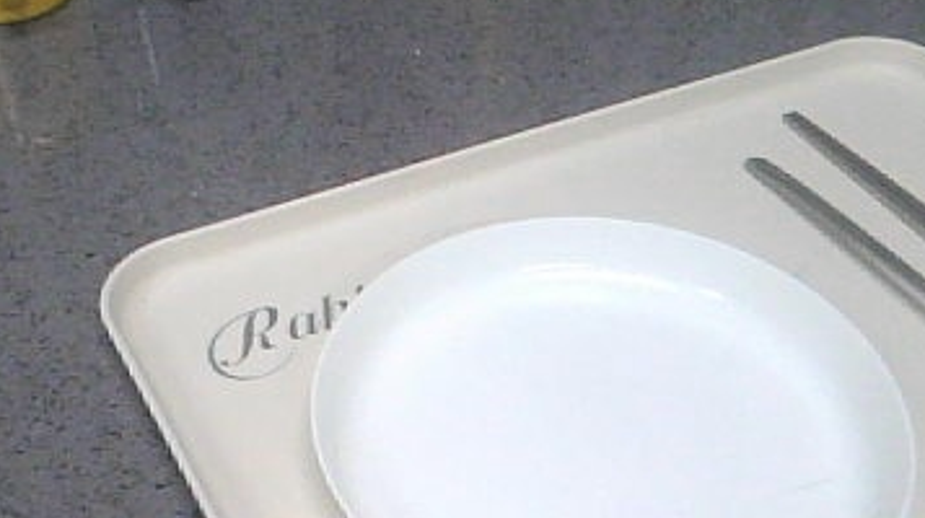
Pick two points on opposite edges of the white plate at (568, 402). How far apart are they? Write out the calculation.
Actual span ≈ 18.3 cm
Opposite edges: (314, 429), (909, 442)
Span in the image = √((909 − 314)² + (442 − 429)²) = 595 px
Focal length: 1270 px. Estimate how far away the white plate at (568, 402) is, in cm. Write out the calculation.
Depth = focal length × actual span / span in the image = 1270 × 18.3 / 595 = 39.1 cm
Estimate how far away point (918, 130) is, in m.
0.530
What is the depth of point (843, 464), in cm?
39.6
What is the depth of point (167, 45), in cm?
57.1
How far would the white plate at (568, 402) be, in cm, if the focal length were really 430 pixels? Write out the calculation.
Depth = focal length × actual span / span in the image = 430 × 18.3 / 595 = 13.2 cm
